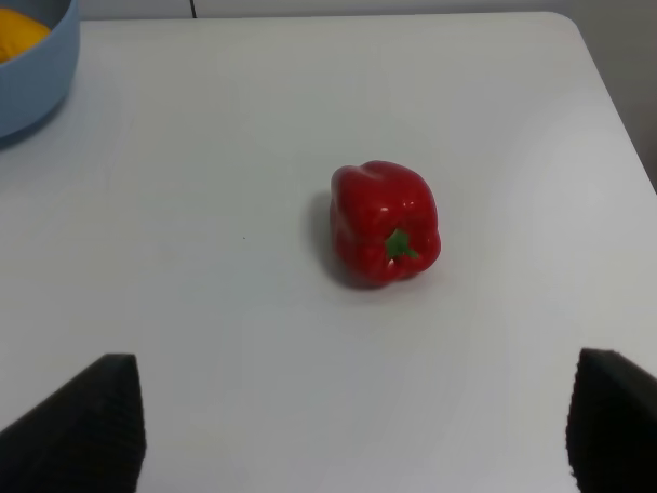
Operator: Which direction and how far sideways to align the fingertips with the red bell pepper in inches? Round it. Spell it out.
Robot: one inch right
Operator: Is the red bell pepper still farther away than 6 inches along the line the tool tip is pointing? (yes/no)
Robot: yes
